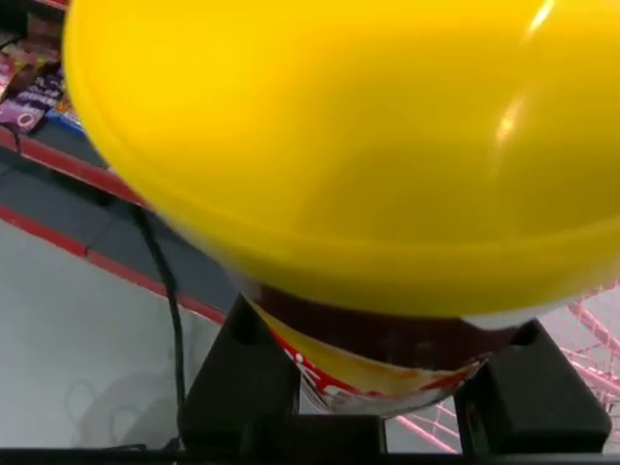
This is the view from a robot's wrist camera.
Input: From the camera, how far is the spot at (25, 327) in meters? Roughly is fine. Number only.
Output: 1.3
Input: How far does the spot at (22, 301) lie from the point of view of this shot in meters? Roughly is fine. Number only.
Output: 1.3
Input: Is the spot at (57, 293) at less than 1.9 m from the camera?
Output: yep
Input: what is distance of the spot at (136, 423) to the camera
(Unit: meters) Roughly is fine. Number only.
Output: 1.1
